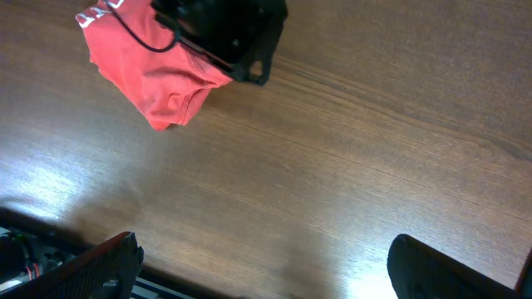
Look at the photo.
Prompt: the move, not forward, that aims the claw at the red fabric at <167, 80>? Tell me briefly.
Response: About 12.1 cm to the left and 1.0 cm up.

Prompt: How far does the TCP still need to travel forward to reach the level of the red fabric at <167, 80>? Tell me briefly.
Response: 26.7 cm more.

